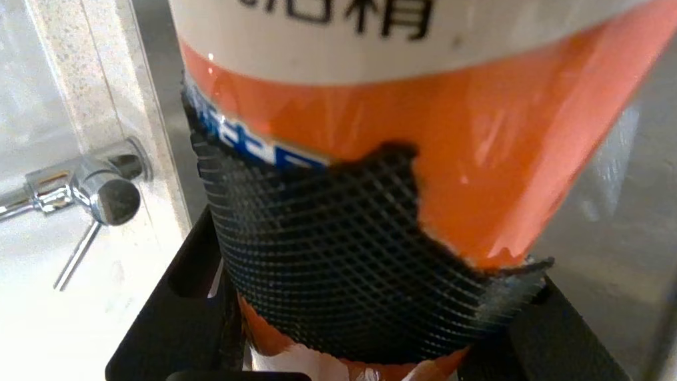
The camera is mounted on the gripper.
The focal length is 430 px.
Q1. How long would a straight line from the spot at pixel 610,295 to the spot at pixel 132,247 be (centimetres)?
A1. ~51.0 cm

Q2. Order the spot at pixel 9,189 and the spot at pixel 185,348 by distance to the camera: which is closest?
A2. The spot at pixel 185,348

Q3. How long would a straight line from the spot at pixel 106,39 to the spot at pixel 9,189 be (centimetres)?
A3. ~18.2 cm

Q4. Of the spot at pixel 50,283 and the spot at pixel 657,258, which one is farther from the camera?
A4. The spot at pixel 50,283

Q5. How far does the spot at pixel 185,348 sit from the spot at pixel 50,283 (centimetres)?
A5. ~50.2 cm

